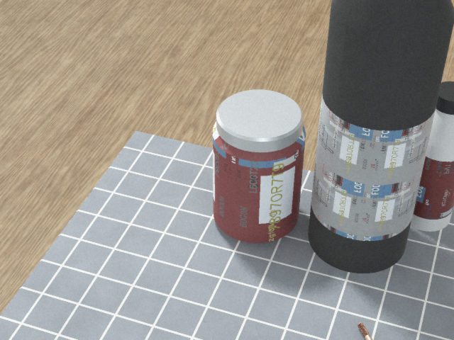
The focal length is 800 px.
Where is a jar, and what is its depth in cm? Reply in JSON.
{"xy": [257, 165], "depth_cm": 64.8}
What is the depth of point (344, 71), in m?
0.573
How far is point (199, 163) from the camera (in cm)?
79.9
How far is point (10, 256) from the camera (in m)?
1.606
